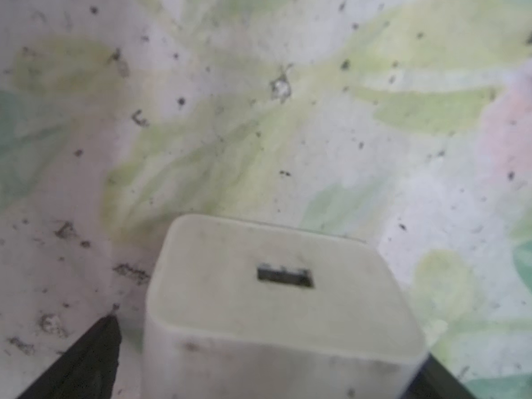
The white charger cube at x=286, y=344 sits 48 millimetres from the gripper's fingertips.
